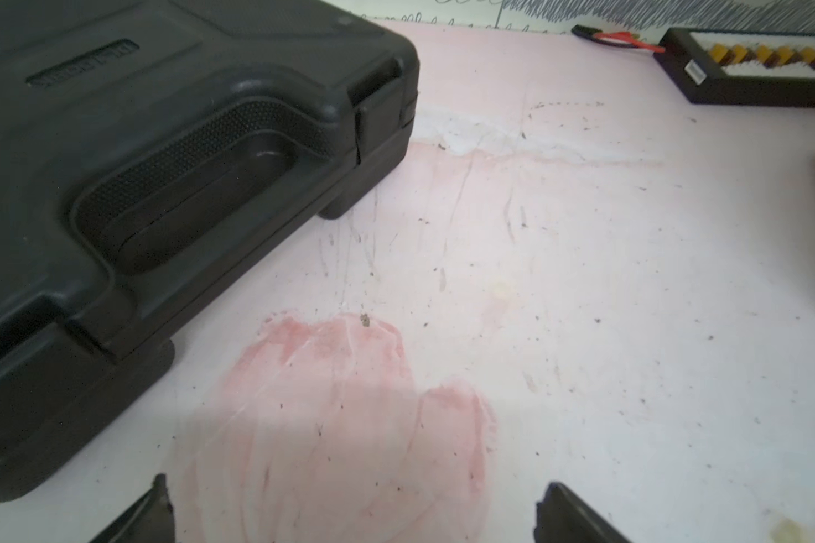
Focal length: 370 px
Q: For alignment with the black box located at (x=764, y=91), how should the TCP move sideways and vertically in the tool frame? Round it.
A: 0.29 m right; 0.09 m up
Q: how far in front of the tool tip is the black box located at (x=764, y=91), along the approach
Round it.
A: roughly 0.23 m
